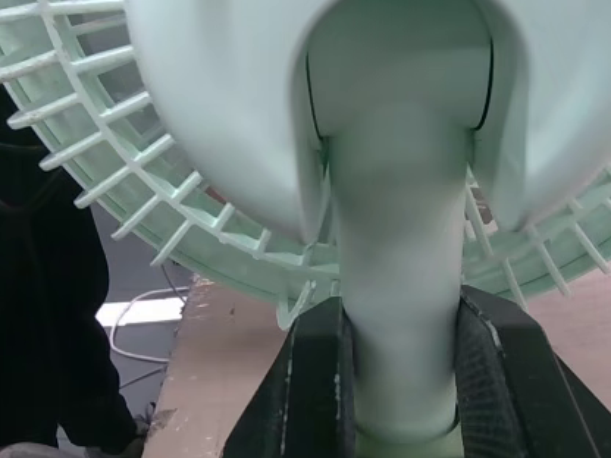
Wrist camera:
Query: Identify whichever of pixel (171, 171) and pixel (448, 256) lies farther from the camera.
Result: Pixel (171, 171).
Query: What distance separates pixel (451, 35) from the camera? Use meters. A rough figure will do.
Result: 0.06 meters.
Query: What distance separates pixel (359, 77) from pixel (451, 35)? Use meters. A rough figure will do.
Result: 0.01 meters.
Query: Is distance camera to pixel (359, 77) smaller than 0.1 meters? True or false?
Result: True.
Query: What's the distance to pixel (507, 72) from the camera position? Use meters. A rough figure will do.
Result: 0.06 meters.
